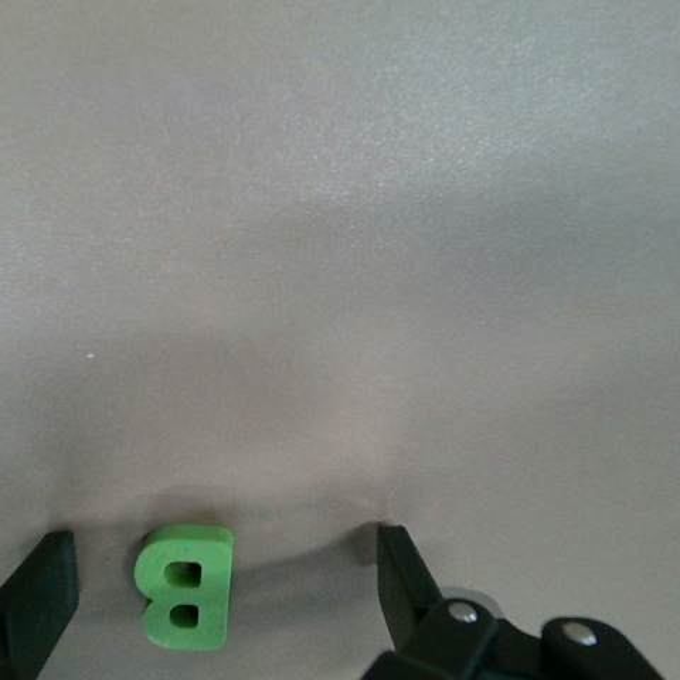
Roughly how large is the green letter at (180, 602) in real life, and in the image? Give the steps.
Actual size ~ 3.3 cm
Opposite edges: (177, 648), (186, 524)
Size in the image = sqrt((186 - 177)**2 + (648 - 524)**2) = 124 px
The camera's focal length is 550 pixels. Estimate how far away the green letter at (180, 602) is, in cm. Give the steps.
Depth = focal length * actual size / size in the image = 550 * 3.3 / 124 = 14.6 cm
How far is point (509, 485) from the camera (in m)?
0.151
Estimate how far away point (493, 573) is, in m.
0.154
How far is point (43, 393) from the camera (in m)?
0.142
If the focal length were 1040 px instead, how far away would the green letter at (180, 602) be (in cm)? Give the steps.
Depth = focal length * actual size / size in the image = 1040 * 3.3 / 124 = 27.7 cm
